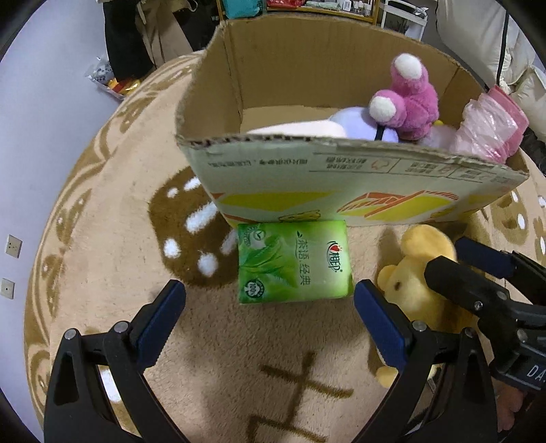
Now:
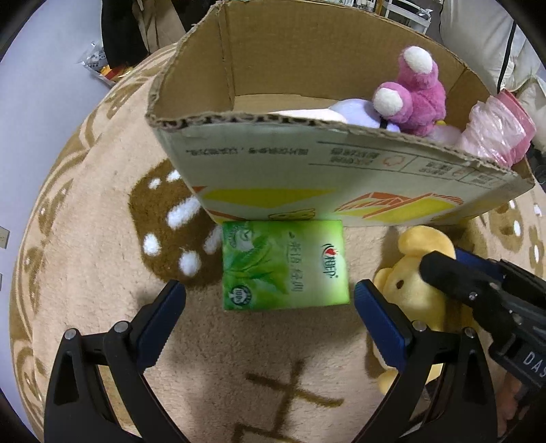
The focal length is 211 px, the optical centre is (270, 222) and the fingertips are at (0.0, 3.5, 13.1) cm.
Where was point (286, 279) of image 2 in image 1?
[295, 273]
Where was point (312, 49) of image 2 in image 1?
[312, 62]
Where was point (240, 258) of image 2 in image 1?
[253, 255]
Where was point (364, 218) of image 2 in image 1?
[366, 218]
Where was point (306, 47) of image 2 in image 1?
[305, 61]
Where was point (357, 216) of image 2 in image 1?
[359, 215]
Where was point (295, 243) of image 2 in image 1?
[303, 241]
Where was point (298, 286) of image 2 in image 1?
[306, 280]
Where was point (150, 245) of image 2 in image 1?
[170, 248]
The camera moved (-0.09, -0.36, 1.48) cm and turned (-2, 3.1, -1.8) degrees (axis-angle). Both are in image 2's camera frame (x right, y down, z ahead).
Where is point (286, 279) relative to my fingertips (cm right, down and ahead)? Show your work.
In image 1: (295, 273)
Lens distortion: small
Corrected for the turn = (295, 273) rotated by (2, -3.1, 1.8) degrees = (282, 266)
Parallax in y = 266 − 279 = -13 px
Pixels from centre = 266 − 222 = 44 px
Depth = (focal length × move down − pixels from centre × move ahead) / parallax = (211 × (-0.36) − 44 × 1.48) / (-13) = (-75.96 − 65.12) / (-13) = -141.08 / (-13) = 10.9 cm
Right of the camera = (x − centre x) × depth / focal length = (286 − 270) × 10.9 / 211 = 0.8 cm
Down from the camera = (y − centre y) × depth / focal length = (279 − 222) × 10.9 / 211 = 2.9 cm
From the fingertips = (right, down, depth) − fingertips = (0.8, 2.9, 10.9) − (0.0, 3.5, 13.1) = (0.8, -0.6, -2.2) cm
Between the fingers? maybe
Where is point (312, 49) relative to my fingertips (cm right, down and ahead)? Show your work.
In image 1: (312, 62)
Lens distortion: too large to triangulate
Depth by eye ≈ 13.0 cm
Right of the camera ≈ 3.6 cm
Down from the camera ≈ -14.6 cm
From the fingertips = (right, down, depth) − fingertips = (3.6, -14.6, 13.0) − (0.0, 3.5, 13.1) = (3.6, -18.1, -0.1) cm
Between the fingers? no
